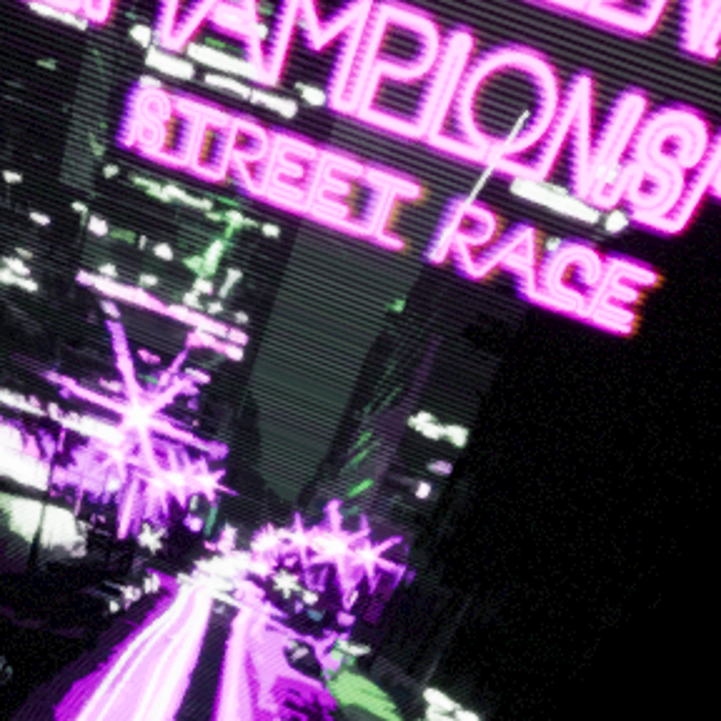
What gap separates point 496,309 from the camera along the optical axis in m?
1.31

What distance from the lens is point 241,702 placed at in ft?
5.33

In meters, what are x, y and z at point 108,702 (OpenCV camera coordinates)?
(-0.57, 0.78, 1.67)

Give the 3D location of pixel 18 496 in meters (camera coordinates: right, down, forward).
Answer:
(-0.69, 0.28, 1.52)

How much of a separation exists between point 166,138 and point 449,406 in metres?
0.62

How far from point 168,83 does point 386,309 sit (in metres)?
0.48

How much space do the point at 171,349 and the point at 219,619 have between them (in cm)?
58

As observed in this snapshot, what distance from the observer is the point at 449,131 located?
4.07 feet

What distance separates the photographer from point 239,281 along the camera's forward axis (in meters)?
1.34

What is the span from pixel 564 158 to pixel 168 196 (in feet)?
1.96

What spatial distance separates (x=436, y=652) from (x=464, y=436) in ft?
1.51

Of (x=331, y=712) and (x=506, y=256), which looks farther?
(x=331, y=712)

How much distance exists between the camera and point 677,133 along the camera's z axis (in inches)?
47.9

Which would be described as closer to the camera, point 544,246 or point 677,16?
point 677,16

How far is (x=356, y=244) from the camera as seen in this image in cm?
130

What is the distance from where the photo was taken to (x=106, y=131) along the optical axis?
1284 millimetres

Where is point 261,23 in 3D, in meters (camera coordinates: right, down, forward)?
(-0.15, -0.47, 1.22)

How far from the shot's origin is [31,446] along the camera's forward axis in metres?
1.48

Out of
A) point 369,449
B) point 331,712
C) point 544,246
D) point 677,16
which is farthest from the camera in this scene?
point 331,712

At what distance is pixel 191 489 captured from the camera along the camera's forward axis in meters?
1.47

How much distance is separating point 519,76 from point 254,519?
2.77 feet

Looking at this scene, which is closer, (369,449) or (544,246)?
(544,246)

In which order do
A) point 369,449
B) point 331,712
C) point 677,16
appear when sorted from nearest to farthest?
point 677,16 < point 369,449 < point 331,712
